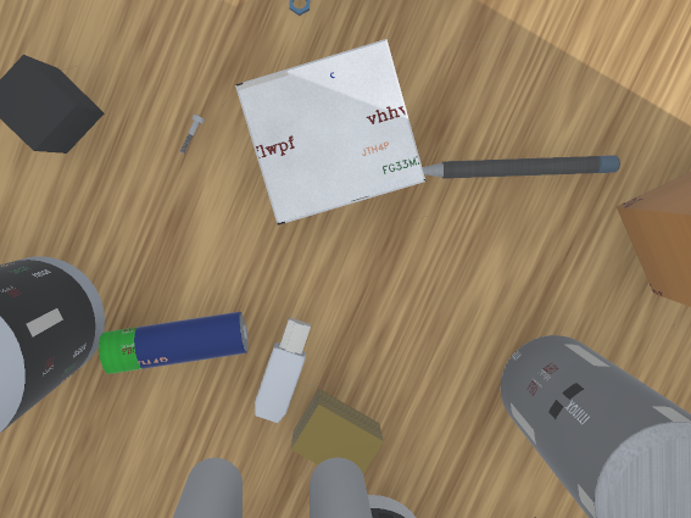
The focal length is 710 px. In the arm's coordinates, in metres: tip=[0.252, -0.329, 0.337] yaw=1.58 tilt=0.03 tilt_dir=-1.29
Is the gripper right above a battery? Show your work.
Battery: at (173, 343)
Going straight down, the gripper lands at: (306, 277)
Gap right in the image ≈ -0.063 m
Gap up in the image ≈ -0.029 m
Image right, in the arm's axes = (cos(yaw), sin(yaw)) = (cos(1.58), sin(1.58)) = (-0.009, 1.000)
Image up, in the arm's axes = (-sin(yaw), cos(yaw)) = (-1.000, -0.009)
Move = gap right * image right + gap up * image up = -0.063 * (-0.009, 1.000) + (-0.029) * (-1.000, -0.009) = (0.030, -0.063) m
Target = tip + move = (0.252, -0.329) + (0.030, -0.063) = (0.282, -0.392) m
Length of the move = sqrt(0.030^2 + (-0.063)^2) = 0.070 m
Lined up (within 0.02 m)? 0.070 >= 0.02, so no
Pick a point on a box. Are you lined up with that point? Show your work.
Box: at (330, 132)
Going straight down, the gripper lands at: (306, 277)
Gap right in the image ≈ 0.011 m
Gap up in the image ≈ 0.069 m
Image right, in the arm's axes = (cos(yaw), sin(yaw)) = (cos(1.58), sin(1.58)) = (-0.009, 1.000)
Image up, in the arm's axes = (-sin(yaw), cos(yaw)) = (-1.000, -0.009)
Move = gap right * image right + gap up * image up = 0.011 * (-0.009, 1.000) + 0.069 * (-1.000, -0.009) = (-0.069, 0.010) m
Target = tip + move = (0.252, -0.329) + (-0.069, 0.010) = (0.183, -0.319) m
Length of the move = sqrt((-0.069)^2 + 0.010^2) = 0.070 m
Lined up (within 0.02 m)? 0.070 >= 0.02, so no
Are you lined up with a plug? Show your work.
Plug: at (282, 372)
Going straight down, the gripper lands at: (306, 277)
Gap right in the image ≈ -0.011 m
Gap up in the image ≈ -0.046 m
Image right, in the arm's axes = (cos(yaw), sin(yaw)) = (cos(1.58), sin(1.58)) = (-0.009, 1.000)
Image up, in the arm's axes = (-sin(yaw), cos(yaw)) = (-1.000, -0.009)
Move = gap right * image right + gap up * image up = -0.011 * (-0.009, 1.000) + (-0.046) * (-1.000, -0.009) = (0.046, -0.011) m
Target = tip + move = (0.252, -0.329) + (0.046, -0.011) = (0.298, -0.340) m
Length of the move = sqrt(0.046^2 + (-0.011)^2) = 0.047 m
Lined up (within 0.02 m)? 0.047 >= 0.02, so no
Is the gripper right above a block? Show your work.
Block: at (336, 433)
Going straight down, the gripper lands at: (306, 277)
Gap right in the image ≈ 0.016 m
Gap up in the image ≈ -0.072 m
Image right, in the arm's axes = (cos(yaw), sin(yaw)) = (cos(1.58), sin(1.58)) = (-0.009, 1.000)
Image up, in the arm's axes = (-sin(yaw), cos(yaw)) = (-1.000, -0.009)
Move = gap right * image right + gap up * image up = 0.016 * (-0.009, 1.000) + (-0.072) * (-1.000, -0.009) = (0.072, 0.017) m
Target = tip + move = (0.252, -0.329) + (0.072, 0.017) = (0.324, -0.312) m
Length of the move = sqrt(0.072^2 + 0.017^2) = 0.074 m
Lined up (within 0.02 m)? 0.074 >= 0.02, so no
